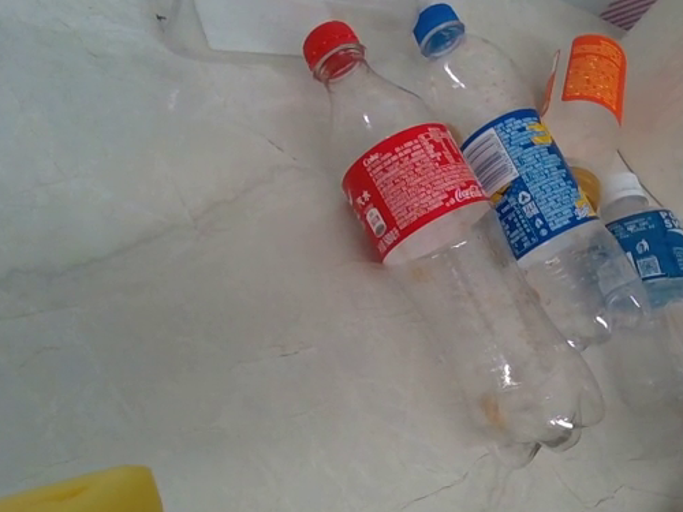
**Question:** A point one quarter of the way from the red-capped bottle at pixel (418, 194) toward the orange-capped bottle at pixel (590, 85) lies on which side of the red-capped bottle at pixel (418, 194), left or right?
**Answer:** right

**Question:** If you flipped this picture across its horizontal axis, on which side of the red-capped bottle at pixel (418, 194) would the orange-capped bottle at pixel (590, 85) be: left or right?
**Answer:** right

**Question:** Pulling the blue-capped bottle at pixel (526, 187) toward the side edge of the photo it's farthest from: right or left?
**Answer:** left

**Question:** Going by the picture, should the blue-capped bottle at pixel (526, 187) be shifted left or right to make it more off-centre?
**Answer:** right

